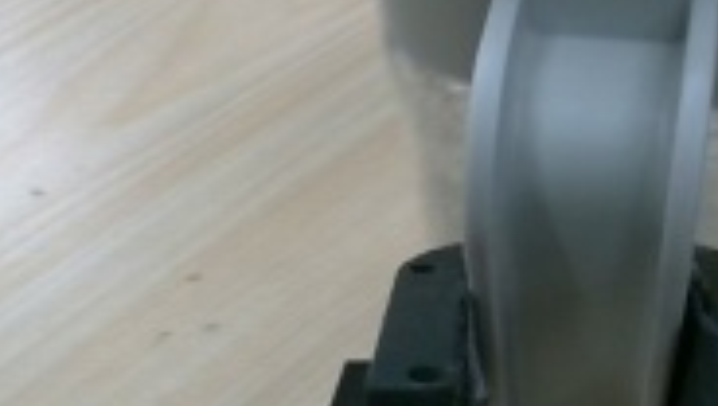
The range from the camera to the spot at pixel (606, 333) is 0.085 m.
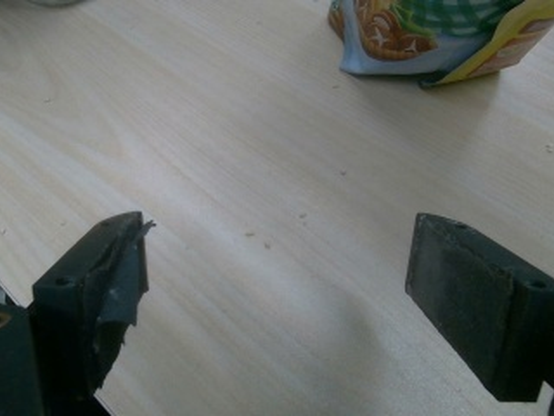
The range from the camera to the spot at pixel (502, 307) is 0.072 m.
